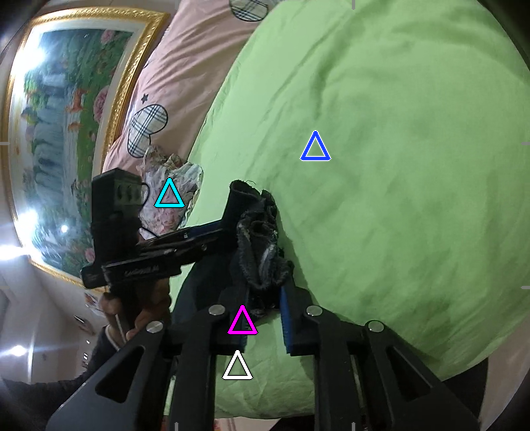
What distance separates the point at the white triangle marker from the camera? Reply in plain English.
Estimated at 145 millimetres.
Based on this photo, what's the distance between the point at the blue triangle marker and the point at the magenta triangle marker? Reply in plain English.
Approximately 117 millimetres.
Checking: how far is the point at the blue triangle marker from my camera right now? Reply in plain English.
It's about 133 millimetres away.
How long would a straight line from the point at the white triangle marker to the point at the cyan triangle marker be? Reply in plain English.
roughly 579 millimetres
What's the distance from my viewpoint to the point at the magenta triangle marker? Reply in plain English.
Somewhere near 79 millimetres.
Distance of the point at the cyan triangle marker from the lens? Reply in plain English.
About 605 millimetres from the camera.
